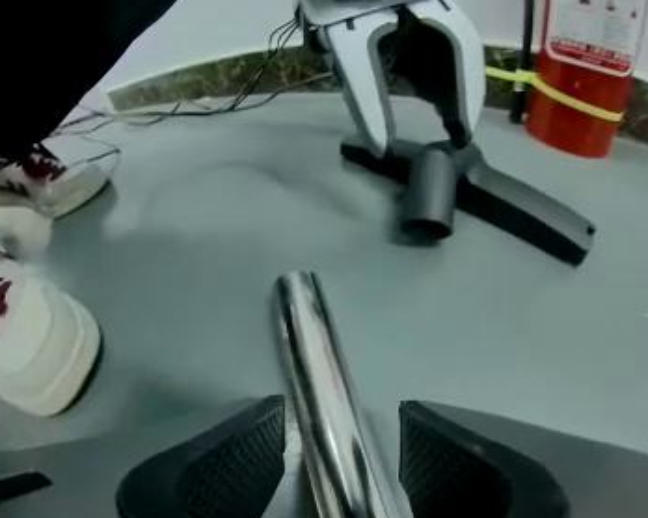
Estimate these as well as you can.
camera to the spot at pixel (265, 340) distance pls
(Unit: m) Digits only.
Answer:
0.182
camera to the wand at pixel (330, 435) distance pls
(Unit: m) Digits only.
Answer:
0.094
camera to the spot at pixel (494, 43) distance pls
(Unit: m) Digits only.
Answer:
0.340
